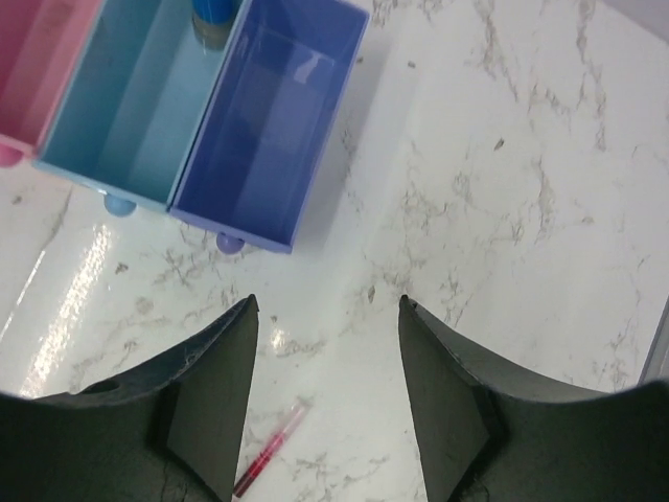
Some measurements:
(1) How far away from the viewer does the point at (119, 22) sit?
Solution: About 25.5 centimeters.
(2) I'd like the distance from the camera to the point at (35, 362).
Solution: About 28.8 centimeters.
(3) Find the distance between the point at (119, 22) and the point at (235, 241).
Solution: About 15.5 centimeters.
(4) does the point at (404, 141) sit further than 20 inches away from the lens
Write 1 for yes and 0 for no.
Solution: 0
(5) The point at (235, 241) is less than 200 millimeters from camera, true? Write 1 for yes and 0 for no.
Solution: 0
